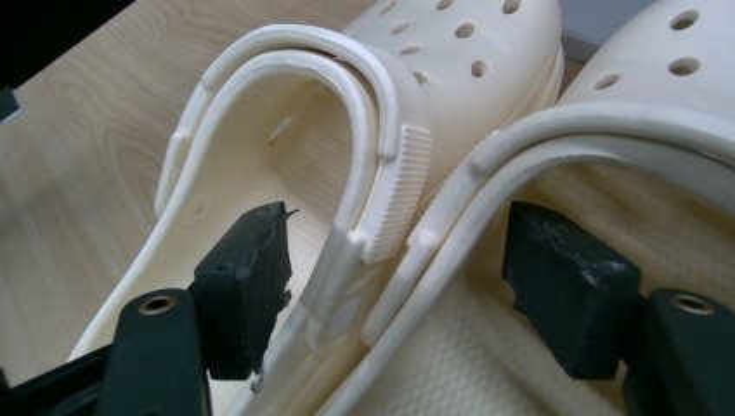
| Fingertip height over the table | 6.2 cm. |
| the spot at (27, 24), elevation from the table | 1.6 cm. |
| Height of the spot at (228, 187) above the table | 4.0 cm. |
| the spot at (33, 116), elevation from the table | 0.0 cm. |
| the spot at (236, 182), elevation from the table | 3.9 cm. |
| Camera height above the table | 16.3 cm. |
